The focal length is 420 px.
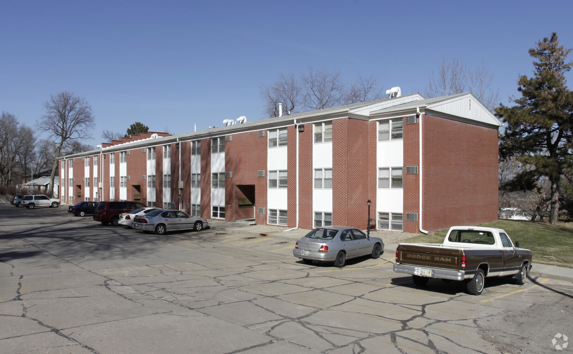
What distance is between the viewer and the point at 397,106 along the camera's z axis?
24.7m

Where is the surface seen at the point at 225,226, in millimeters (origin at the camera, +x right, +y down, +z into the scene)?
(-4072, 3329, 27953)

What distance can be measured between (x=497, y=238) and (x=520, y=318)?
3.48 metres

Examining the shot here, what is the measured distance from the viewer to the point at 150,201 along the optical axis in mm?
41375

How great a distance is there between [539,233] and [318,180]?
1309 cm

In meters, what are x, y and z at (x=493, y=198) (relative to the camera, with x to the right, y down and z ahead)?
(14.15, 1.50, 28.55)

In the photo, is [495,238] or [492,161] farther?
[492,161]

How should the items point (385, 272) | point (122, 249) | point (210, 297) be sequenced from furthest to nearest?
point (122, 249), point (385, 272), point (210, 297)

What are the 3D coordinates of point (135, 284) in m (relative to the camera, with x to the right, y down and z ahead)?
(-4.01, 2.85, 11.06)

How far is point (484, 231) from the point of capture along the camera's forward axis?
1214 centimetres

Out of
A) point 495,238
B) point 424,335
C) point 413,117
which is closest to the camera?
point 424,335

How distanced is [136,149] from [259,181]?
20602 millimetres

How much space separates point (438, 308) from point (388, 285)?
265 centimetres

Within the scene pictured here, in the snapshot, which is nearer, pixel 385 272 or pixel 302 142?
pixel 385 272

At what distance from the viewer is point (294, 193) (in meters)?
25.8

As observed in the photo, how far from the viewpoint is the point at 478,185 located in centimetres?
2689

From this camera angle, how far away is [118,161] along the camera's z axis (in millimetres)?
46875

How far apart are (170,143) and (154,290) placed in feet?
96.4

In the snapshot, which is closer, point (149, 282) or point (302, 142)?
point (149, 282)

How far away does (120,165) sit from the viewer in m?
46.4

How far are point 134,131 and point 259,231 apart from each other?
60396 mm

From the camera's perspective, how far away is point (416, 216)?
22.2m

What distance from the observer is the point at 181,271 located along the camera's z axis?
13.1 metres
